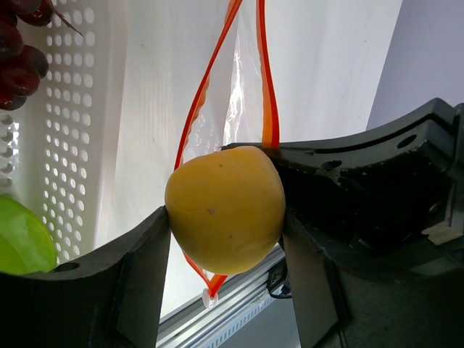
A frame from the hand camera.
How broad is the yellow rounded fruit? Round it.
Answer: 0.05 meters
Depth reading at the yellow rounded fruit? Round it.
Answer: 0.12 meters
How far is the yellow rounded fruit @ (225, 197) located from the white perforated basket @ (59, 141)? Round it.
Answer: 0.14 meters
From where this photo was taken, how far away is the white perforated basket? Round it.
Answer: 0.19 meters
